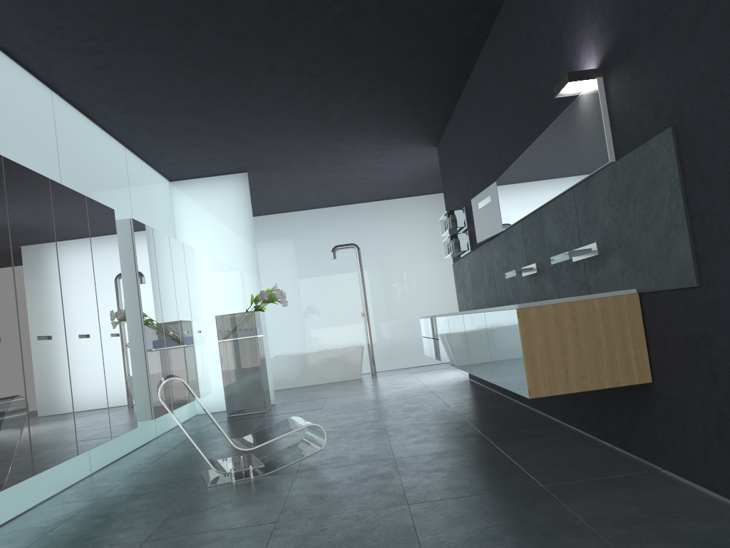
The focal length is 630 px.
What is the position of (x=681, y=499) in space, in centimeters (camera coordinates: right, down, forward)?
(161, 107, 321)

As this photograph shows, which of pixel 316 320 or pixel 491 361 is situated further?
pixel 316 320

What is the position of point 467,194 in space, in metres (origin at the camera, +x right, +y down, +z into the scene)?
(1.36, -1.24, 8.40)

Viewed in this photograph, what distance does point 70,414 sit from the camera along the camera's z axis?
490 cm

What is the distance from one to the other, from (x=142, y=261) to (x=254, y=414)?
122 inches

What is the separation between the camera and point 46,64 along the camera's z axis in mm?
5730

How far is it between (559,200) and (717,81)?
2.13 m

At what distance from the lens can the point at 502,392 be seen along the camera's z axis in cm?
780

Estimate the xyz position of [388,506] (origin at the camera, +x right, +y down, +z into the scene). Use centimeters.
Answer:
(14, 129, 373)

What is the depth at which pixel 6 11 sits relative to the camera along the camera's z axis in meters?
4.80

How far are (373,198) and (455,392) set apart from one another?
635 centimetres

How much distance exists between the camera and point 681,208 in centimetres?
313

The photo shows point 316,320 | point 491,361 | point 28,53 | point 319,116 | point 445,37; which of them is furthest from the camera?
point 316,320

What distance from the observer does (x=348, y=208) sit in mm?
14120

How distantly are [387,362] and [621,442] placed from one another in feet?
31.9

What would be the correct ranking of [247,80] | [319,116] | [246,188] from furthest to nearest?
[246,188]
[319,116]
[247,80]

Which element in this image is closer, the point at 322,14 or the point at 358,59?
the point at 322,14

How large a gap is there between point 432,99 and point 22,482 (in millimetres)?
6088

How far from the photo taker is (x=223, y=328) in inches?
367

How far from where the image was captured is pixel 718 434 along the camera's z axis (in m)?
3.11

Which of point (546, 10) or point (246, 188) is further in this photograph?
point (246, 188)

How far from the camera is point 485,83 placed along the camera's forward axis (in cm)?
669

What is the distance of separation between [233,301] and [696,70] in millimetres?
8188
